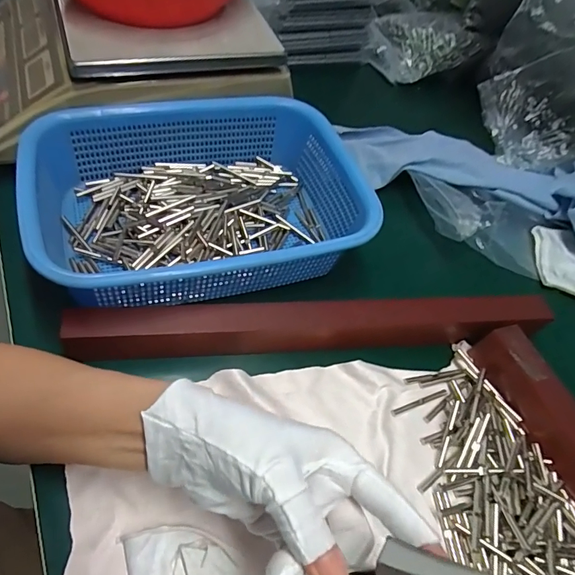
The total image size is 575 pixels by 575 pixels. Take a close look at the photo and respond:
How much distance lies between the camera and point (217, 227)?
398 millimetres

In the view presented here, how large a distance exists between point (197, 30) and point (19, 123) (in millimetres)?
194

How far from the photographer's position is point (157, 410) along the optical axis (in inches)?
8.28

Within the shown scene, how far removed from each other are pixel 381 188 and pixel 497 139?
0.601 ft

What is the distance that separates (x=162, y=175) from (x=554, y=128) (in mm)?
472

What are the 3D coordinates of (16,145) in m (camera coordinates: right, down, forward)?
(-0.253, -0.131, 0.365)

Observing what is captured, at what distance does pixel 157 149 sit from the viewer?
42.5 centimetres

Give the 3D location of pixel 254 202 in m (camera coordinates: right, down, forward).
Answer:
(-0.037, -0.084, 0.428)

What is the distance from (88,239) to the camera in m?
0.37

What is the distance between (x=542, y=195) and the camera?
494 millimetres

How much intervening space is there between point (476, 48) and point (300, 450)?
2.155 feet

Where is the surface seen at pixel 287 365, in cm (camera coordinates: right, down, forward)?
(-0.3, 6.6, 34.3)

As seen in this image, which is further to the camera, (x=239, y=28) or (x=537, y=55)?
(x=537, y=55)

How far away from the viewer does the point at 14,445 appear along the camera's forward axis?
22.6cm

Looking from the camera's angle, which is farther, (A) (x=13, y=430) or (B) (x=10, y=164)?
(B) (x=10, y=164)

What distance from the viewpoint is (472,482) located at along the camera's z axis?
0.31 m

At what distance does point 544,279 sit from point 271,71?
34.2 centimetres

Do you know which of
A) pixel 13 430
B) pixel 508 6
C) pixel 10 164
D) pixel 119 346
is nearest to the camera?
pixel 13 430

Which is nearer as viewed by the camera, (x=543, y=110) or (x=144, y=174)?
(x=144, y=174)

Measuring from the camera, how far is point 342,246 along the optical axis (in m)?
0.34

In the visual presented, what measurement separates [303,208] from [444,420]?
24.7 centimetres

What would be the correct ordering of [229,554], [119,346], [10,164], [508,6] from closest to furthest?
[229,554], [119,346], [10,164], [508,6]

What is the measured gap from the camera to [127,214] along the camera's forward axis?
388 mm
